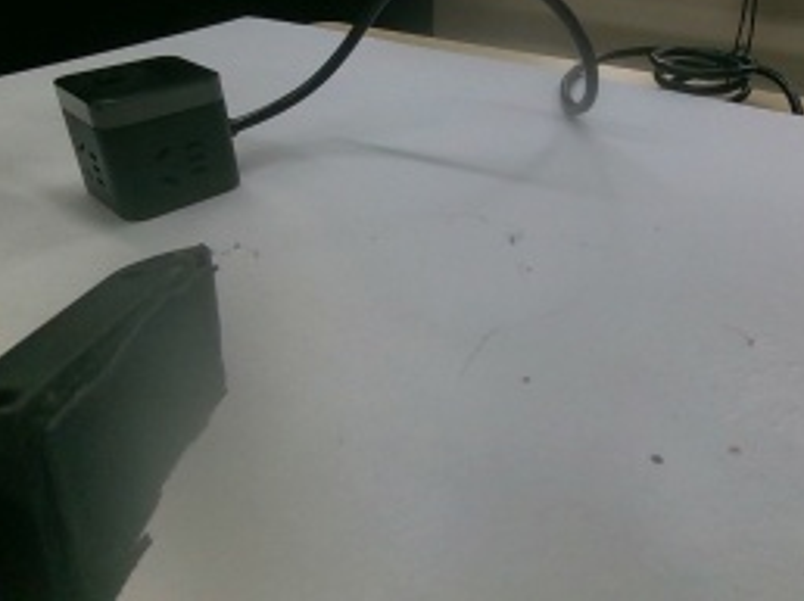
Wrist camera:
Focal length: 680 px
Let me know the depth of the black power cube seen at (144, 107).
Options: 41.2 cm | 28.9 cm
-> 28.9 cm
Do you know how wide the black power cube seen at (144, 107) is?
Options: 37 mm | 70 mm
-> 70 mm
